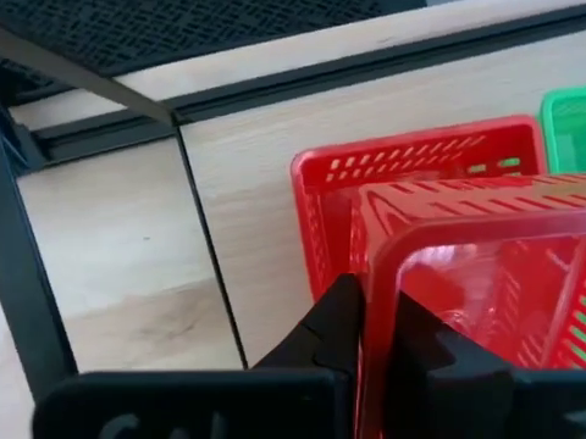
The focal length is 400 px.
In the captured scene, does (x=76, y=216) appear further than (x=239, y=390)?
Yes

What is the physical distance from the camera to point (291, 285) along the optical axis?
0.224 meters

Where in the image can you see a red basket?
[513, 281]

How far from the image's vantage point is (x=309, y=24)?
53.0 centimetres

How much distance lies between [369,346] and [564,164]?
21.6 cm

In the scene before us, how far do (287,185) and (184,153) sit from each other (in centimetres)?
5.9

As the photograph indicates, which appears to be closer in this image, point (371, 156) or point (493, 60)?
point (371, 156)

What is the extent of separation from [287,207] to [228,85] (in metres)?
0.083

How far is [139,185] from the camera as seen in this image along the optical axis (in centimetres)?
26.1

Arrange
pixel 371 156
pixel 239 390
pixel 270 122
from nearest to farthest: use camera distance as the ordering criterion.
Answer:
pixel 239 390
pixel 371 156
pixel 270 122

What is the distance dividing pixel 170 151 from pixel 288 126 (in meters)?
0.087

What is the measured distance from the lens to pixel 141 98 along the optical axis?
241 mm

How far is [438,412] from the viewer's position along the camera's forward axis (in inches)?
2.05

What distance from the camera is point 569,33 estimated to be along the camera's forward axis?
233mm

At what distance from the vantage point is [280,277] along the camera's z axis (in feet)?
0.735

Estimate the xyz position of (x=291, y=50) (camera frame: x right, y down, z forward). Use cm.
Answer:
(-0.1, -10.7, 25.2)

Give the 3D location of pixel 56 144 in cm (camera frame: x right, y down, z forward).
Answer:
(-13.9, -4.4, 24.3)

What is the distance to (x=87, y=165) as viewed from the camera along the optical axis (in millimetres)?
259
